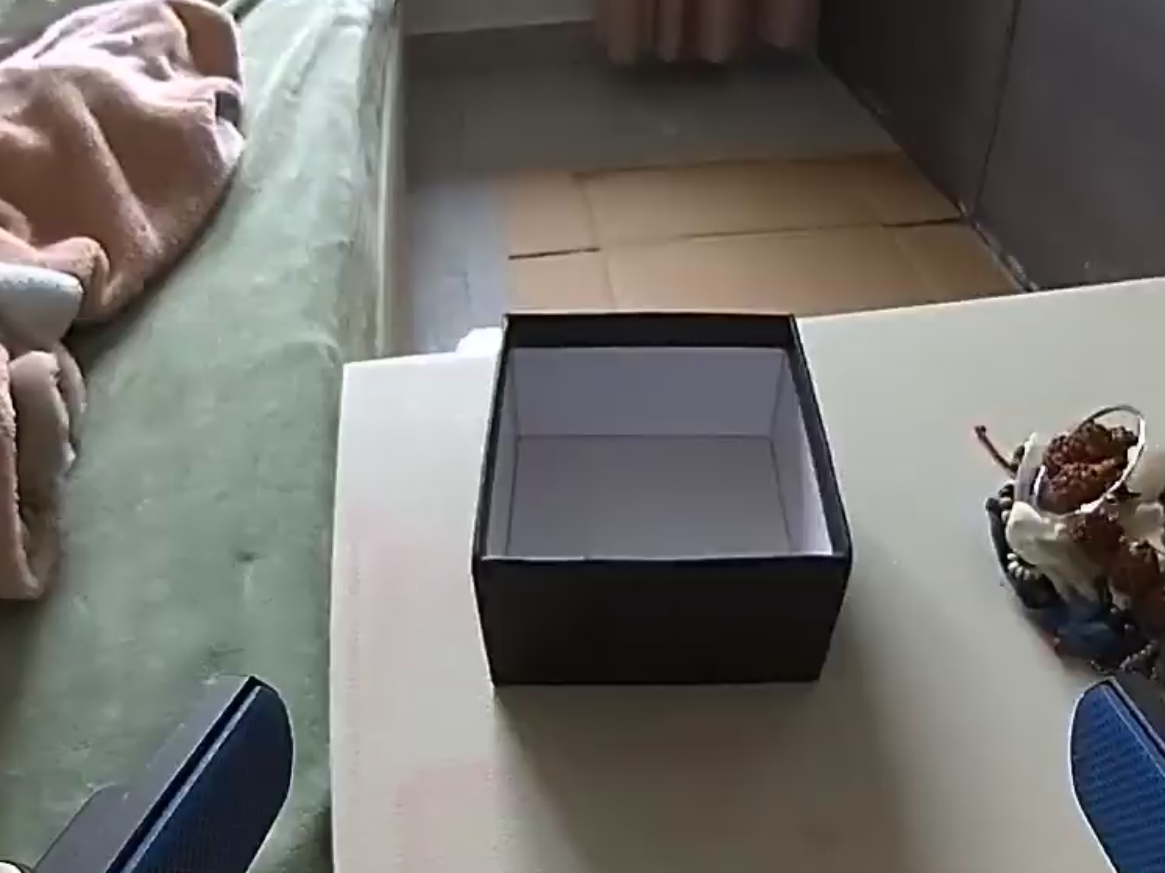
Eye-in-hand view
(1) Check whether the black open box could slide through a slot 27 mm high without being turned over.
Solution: No.
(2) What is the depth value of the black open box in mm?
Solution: 344 mm.
